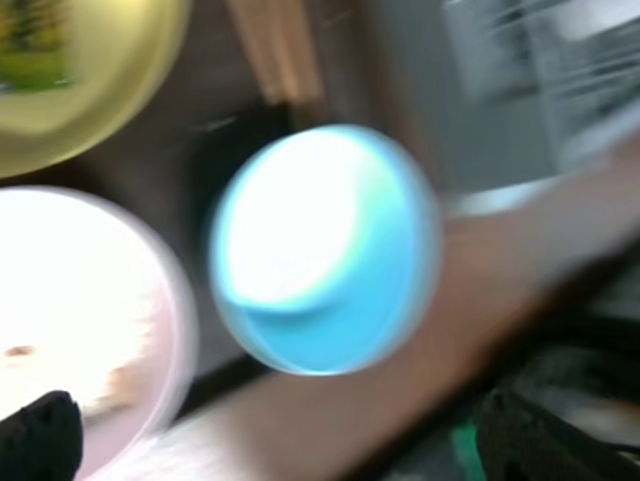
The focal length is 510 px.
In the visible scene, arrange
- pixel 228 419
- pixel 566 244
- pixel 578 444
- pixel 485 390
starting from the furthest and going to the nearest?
pixel 566 244
pixel 485 390
pixel 228 419
pixel 578 444

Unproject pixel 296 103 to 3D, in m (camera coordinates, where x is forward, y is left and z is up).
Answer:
(0.282, 0.014, 0.077)

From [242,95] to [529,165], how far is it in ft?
0.53

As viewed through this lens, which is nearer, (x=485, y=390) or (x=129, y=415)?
(x=129, y=415)

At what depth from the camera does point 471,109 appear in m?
0.30

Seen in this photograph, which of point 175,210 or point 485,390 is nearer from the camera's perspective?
point 175,210

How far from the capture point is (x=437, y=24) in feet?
0.94

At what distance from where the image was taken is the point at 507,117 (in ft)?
0.93

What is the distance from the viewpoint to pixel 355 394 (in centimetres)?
31.7

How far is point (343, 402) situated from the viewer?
12.30 inches

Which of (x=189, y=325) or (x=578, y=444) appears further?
(x=189, y=325)

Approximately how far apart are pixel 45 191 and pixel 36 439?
0.13 m

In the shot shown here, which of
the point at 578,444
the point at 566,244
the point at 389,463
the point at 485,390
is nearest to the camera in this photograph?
the point at 578,444

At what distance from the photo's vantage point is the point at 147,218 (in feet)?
0.79

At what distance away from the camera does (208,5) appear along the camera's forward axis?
25.1cm

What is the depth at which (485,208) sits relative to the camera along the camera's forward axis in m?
0.35

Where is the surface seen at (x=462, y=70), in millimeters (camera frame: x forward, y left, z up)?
(290, -79, 96)

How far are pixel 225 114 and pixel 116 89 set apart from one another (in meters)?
0.06

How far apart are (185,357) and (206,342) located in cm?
1.4

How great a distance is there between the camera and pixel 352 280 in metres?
0.30

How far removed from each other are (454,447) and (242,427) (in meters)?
0.15

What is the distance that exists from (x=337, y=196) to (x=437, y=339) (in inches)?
5.24

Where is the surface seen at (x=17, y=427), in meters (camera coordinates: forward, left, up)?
(0.073, 0.046, -0.029)
